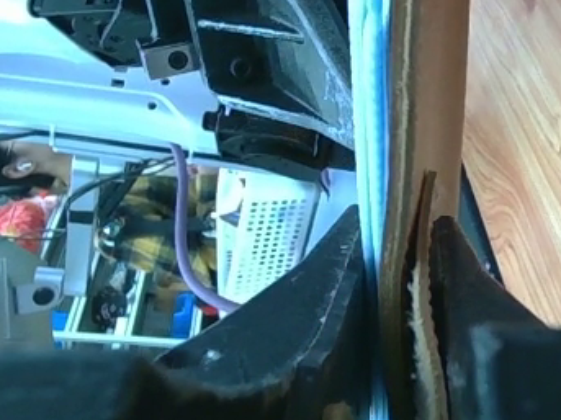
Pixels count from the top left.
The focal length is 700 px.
The spot at <251, 278> or the spot at <309, 20>, which one's closer? Answer in a sentence.
Answer: It looks like the spot at <309, 20> is nearer.
The spot at <130, 28> or the spot at <223, 178>, which one's closer? Answer in a sentence.
Answer: It looks like the spot at <130, 28> is nearer.
The spot at <278, 303> or the spot at <84, 203>, which one's closer? Answer in a sentence.
Answer: It looks like the spot at <278, 303> is nearer.
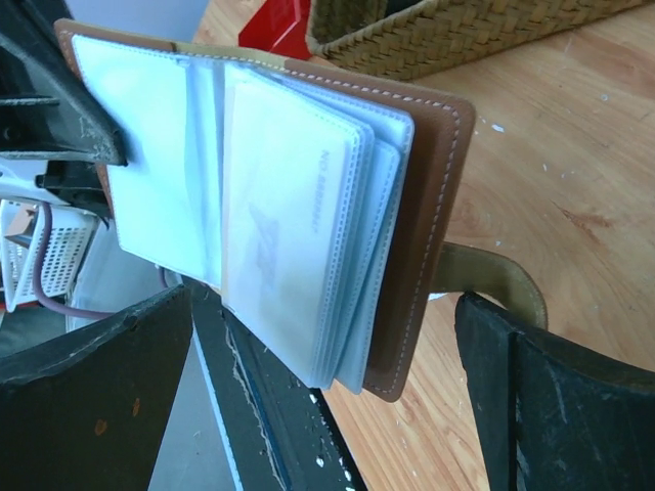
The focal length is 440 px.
The spot at <239, 469> or the spot at <160, 429>, which one's closer? Answer in a sentence.
Answer: It looks like the spot at <160, 429> is nearer.
The spot at <612, 387> or the spot at <534, 195>, which one's closer? Answer in a sentence.
Answer: It looks like the spot at <612, 387> is nearer.
The spot at <461, 429> or the spot at <113, 311>, which one's closer? Answer in a sentence.
Answer: It looks like the spot at <461, 429> is nearer.
